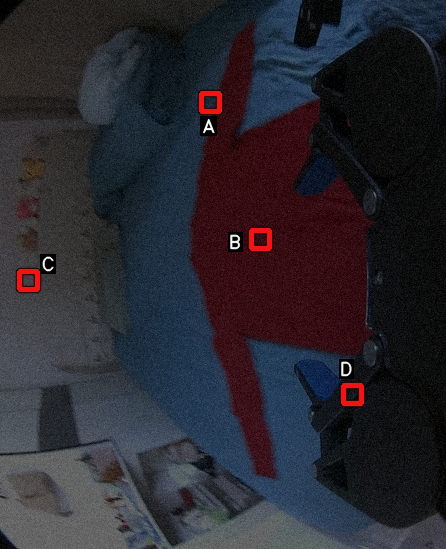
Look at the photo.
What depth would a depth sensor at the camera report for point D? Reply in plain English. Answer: Somewhere near 0.065 m.
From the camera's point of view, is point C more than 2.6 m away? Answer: No
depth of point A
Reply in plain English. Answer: That's 0.621 m.
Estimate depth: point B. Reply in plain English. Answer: Around 0.512 m.
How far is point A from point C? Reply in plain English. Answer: Straight line: 1.755 m.
